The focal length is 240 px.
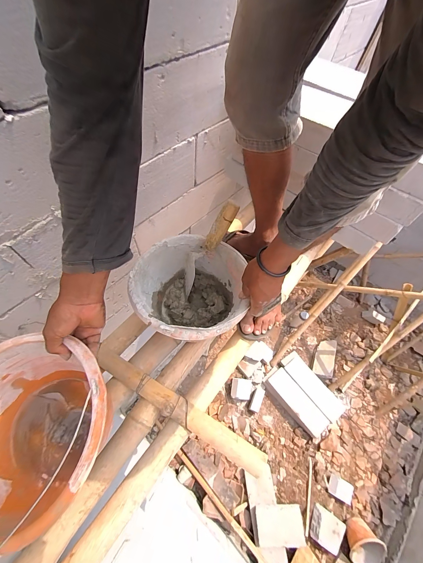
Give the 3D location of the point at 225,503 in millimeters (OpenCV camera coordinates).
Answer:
(108, 1726, 1880)

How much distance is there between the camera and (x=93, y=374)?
1.159 ft

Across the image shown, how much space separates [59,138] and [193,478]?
2589 millimetres

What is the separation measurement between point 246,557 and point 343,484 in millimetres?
975

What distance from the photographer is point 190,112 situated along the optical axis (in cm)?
71.2

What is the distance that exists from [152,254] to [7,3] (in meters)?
0.413

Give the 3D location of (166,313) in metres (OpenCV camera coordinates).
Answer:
(-0.114, 0.082, 0.612)

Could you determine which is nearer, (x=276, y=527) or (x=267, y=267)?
(x=267, y=267)

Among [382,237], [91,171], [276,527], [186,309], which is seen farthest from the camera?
[276,527]

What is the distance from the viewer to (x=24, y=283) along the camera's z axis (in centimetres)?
64.8

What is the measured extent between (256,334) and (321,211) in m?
0.380

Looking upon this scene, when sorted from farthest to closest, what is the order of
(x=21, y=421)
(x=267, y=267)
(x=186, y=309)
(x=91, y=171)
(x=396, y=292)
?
(x=396, y=292) → (x=186, y=309) → (x=21, y=421) → (x=267, y=267) → (x=91, y=171)

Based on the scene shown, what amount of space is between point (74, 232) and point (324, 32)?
0.507 meters

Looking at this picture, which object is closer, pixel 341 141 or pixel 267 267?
pixel 341 141

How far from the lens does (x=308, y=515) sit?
1.914 metres

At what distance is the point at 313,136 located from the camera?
0.629 meters

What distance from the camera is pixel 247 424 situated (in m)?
2.330

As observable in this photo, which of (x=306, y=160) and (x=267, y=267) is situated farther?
(x=306, y=160)

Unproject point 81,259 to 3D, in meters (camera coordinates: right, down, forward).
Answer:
(-0.177, -0.030, 0.329)

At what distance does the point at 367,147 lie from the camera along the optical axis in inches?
10.02

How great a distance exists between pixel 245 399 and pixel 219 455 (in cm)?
55.2

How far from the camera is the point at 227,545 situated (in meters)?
1.911

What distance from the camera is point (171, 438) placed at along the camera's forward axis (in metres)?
0.503
